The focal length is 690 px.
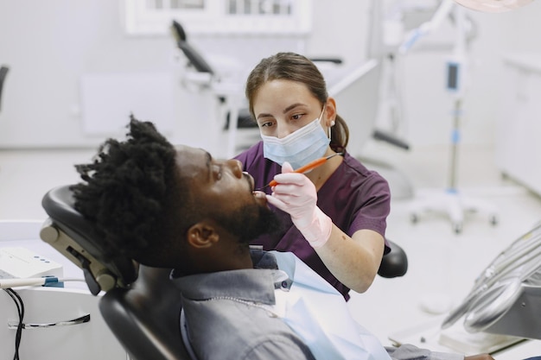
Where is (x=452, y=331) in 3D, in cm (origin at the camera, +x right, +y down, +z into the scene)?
(59, 50, 226)

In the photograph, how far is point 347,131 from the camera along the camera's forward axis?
1681 millimetres

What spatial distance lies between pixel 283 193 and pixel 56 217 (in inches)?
16.2

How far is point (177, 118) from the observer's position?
485 cm

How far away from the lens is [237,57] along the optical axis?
4.80 meters

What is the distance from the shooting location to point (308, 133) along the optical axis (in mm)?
1543

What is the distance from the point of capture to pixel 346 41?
4.84m

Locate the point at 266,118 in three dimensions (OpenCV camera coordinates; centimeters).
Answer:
(-1, -14, 154)

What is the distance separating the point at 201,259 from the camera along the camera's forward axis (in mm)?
1084

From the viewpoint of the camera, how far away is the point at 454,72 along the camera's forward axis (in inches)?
131

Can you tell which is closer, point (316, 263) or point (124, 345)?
point (124, 345)

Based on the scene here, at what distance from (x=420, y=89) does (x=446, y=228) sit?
1690mm

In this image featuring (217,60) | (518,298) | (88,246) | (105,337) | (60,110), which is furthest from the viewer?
(60,110)

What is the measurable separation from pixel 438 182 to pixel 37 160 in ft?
8.63

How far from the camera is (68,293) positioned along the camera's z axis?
128 centimetres

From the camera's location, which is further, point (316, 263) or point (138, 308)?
point (316, 263)

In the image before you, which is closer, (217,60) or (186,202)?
(186,202)

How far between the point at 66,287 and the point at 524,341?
1.48 m

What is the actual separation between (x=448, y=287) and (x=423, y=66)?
8.05 feet

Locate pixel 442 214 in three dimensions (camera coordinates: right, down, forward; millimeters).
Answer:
(925, 186, 3736)

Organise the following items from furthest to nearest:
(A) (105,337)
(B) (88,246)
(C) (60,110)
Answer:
(C) (60,110)
(A) (105,337)
(B) (88,246)

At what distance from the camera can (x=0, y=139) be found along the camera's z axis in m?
4.78

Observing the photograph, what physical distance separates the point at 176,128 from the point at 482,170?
210 centimetres
